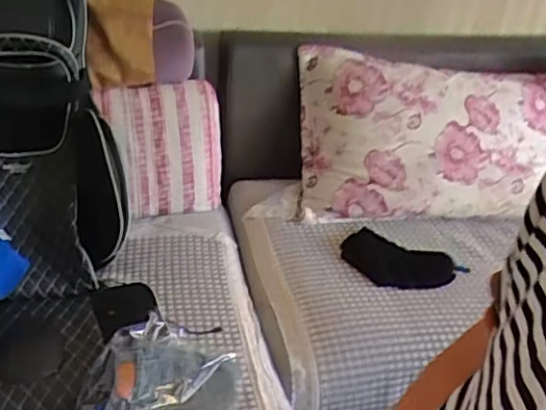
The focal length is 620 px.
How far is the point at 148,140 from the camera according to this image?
1627mm

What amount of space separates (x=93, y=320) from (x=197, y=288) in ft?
0.867

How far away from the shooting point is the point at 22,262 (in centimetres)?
148.5

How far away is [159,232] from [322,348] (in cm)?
58.5

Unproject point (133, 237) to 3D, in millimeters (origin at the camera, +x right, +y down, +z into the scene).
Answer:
(-386, 89, 1700)

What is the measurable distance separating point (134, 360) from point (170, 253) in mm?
452

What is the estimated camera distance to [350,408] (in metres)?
1.422

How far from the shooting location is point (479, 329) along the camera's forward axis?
1.575 ft

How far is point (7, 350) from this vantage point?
4.210ft

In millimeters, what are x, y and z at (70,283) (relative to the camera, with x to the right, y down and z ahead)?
(-488, 189, 1479)

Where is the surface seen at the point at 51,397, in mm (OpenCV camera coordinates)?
(-434, 376, 1199)

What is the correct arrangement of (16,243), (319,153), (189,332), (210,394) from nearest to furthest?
1. (210,394)
2. (189,332)
3. (16,243)
4. (319,153)

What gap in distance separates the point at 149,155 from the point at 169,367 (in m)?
0.638

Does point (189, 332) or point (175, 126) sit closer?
point (189, 332)

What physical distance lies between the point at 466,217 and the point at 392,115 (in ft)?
1.176

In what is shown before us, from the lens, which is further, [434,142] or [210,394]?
[434,142]

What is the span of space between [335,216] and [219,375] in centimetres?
61.6

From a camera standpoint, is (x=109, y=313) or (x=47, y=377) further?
(x=109, y=313)

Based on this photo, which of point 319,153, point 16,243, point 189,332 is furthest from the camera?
point 319,153

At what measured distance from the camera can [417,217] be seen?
1.707 m

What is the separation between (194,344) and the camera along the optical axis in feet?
4.375

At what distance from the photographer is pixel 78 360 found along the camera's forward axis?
1.271 m

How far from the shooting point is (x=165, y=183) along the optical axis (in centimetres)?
182.1
